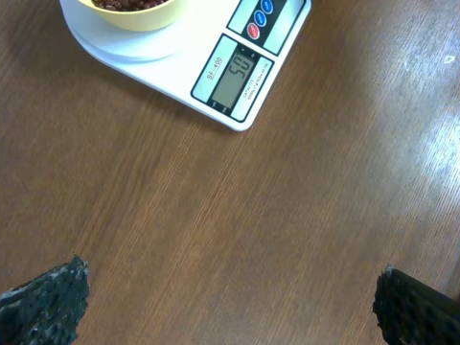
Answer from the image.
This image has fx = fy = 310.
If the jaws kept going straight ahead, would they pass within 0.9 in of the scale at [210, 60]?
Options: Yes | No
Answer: No
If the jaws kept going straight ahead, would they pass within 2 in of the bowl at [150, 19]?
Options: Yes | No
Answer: No
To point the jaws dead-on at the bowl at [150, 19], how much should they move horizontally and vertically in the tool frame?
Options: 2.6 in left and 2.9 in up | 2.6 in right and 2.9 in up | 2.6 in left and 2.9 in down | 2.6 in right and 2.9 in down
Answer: 2.6 in left and 2.9 in up
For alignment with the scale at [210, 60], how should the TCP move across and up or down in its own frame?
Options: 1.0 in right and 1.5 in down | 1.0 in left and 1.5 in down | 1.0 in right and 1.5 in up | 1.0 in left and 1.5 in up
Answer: 1.0 in left and 1.5 in up
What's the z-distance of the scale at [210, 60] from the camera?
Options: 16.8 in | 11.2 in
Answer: 11.2 in
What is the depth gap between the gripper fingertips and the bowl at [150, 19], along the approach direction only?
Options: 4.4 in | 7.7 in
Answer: 7.7 in
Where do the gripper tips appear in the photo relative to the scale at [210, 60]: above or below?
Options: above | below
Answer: below
